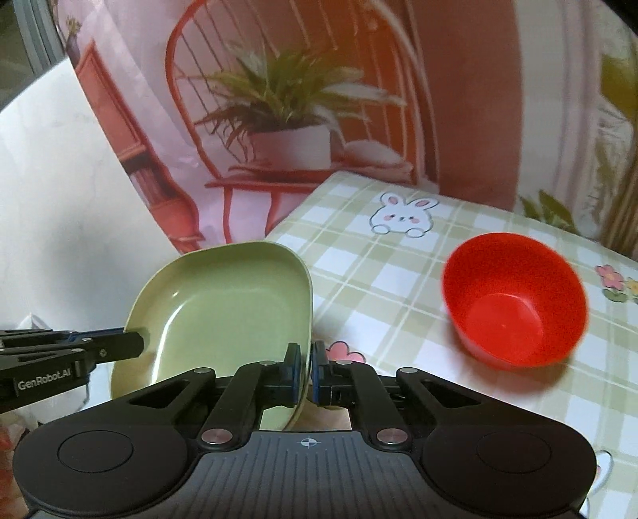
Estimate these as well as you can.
Query: Of the checked tablecloth at (382, 280) and the red bowl at (514, 299), which one is farther from the camera? Use a full sentence.
Result: Comparing the red bowl at (514, 299) with the checked tablecloth at (382, 280), the object at greater depth is the checked tablecloth.
Query: distance from camera to pixel (501, 281)? No need to be exact. Use a full sentence.
Result: Seen from the camera, pixel (501, 281) lies at a depth of 22cm.
Query: So how far is the checked tablecloth at (382, 280) from the red bowl at (514, 299)? No need to be exact. Use a full sentence.
Result: From the checked tablecloth at (382, 280) to the red bowl at (514, 299) it is 13cm.
Query: Please give distance of pixel (501, 281) from pixel (414, 175). No need to be exact. Use a full sentence.
Result: The Euclidean distance from pixel (501, 281) to pixel (414, 175) measures 23cm.
Query: Depth comparison between pixel (87, 75) and pixel (543, 309): which is farther? Use a full sentence.
Result: Of pixel (87, 75) and pixel (543, 309), the more distant from the viewpoint is pixel (87, 75).
Query: distance camera pixel (137, 51)
No need to be exact. Use a full sentence.
Result: The distance from the camera to pixel (137, 51) is 35cm.
Query: how far apart pixel (87, 75) and pixel (475, 218)
No need to be exact. Use a full sentence.
Result: From pixel (87, 75) to pixel (475, 218) it is 81cm.
